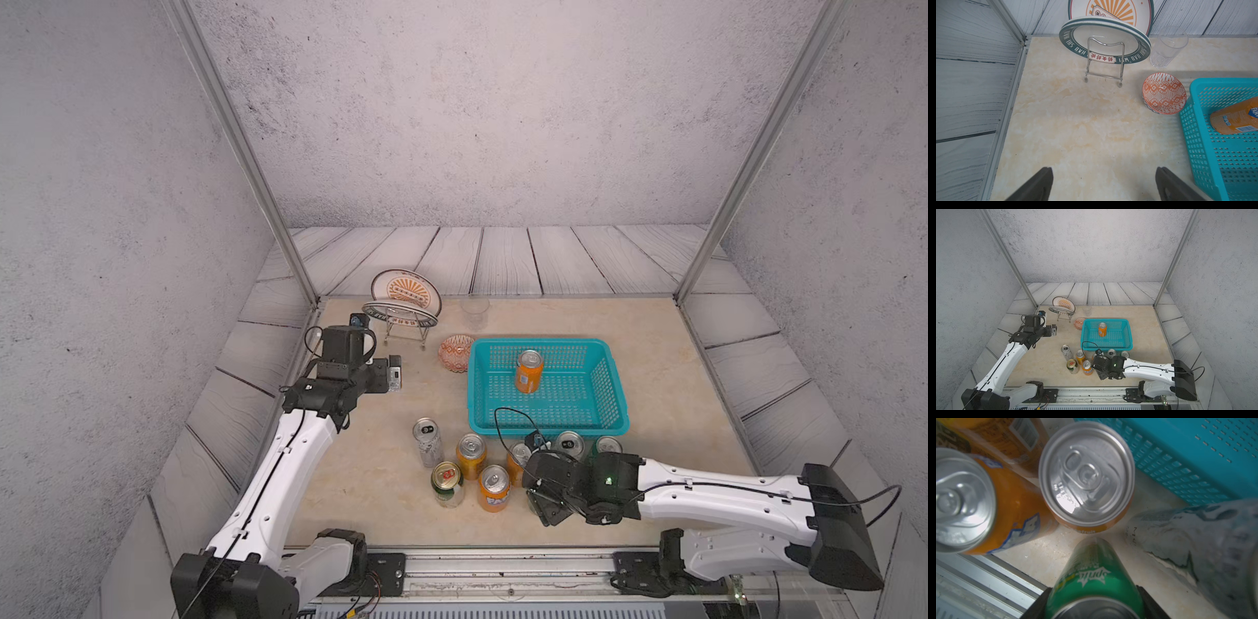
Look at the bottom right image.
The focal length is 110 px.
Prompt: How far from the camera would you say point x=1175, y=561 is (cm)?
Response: 7.0

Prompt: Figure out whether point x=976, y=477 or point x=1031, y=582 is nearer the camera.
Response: point x=976, y=477

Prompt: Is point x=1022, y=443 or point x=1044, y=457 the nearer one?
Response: point x=1044, y=457

